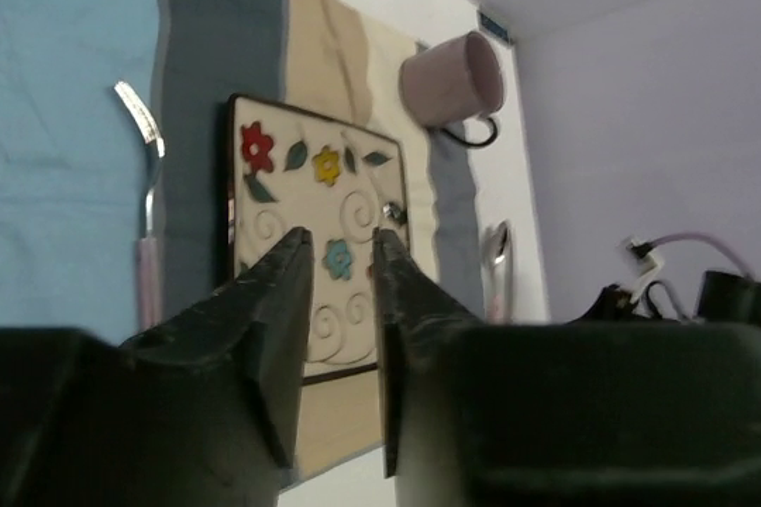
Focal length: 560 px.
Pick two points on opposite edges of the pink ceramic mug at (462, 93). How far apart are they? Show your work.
Physical size ≈ 11.1 cm
Edge pixels: (410, 114), (502, 79)
Size in the image = √((502 - 410)² + (114 - 79)²) = 98 px
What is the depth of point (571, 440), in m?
0.030
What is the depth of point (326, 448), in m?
0.432
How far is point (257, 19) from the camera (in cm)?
44.7
